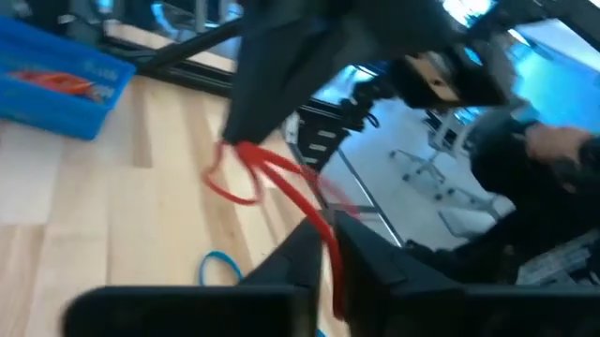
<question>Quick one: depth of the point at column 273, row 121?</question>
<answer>10 cm.</answer>
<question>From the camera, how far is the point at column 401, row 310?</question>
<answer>5 cm.</answer>
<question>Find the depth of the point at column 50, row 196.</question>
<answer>27 cm.</answer>
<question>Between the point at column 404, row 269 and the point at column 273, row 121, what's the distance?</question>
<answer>6 cm.</answer>
